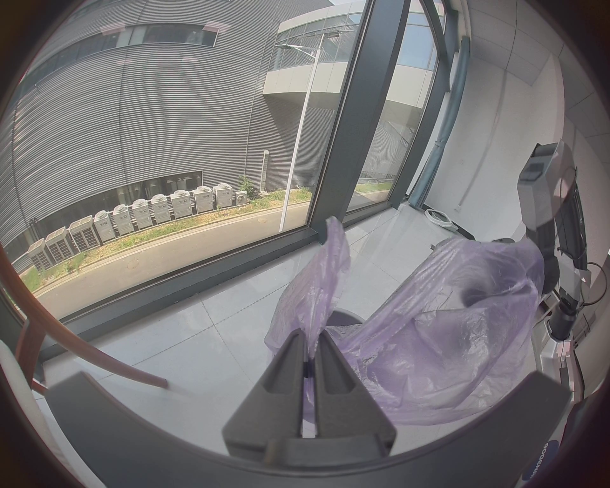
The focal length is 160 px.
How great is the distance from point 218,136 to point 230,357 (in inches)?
24.22

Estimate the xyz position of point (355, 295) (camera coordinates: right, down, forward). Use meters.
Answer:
(0.219, 0.218, 0.674)

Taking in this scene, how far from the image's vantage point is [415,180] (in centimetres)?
222.1

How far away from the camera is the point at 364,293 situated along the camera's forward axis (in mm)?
695

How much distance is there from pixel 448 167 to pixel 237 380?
131.31 inches

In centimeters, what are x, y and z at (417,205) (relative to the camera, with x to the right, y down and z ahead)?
(177.6, -61.1, 225.4)

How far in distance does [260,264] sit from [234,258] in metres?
0.116

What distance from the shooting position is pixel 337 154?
0.667m

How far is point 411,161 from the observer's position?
1.550 metres

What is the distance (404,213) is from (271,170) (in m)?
1.902

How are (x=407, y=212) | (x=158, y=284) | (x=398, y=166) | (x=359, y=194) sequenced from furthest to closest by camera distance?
(x=407, y=212)
(x=398, y=166)
(x=359, y=194)
(x=158, y=284)

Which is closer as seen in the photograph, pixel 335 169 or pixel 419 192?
pixel 335 169

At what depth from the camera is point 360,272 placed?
0.799 meters

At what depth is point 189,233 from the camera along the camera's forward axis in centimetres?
47.7

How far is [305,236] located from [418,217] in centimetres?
189.7

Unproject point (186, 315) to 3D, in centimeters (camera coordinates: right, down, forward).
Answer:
(-37.7, 22.6, 43.4)

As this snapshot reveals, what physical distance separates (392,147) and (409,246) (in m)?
0.839

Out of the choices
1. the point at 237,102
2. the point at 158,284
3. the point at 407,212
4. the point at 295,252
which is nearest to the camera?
the point at 237,102

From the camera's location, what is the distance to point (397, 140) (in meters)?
1.173

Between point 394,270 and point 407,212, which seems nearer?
point 394,270

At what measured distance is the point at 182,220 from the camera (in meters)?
0.435

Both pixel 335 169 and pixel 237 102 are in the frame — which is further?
pixel 335 169

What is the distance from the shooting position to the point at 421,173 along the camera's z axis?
6.856 ft
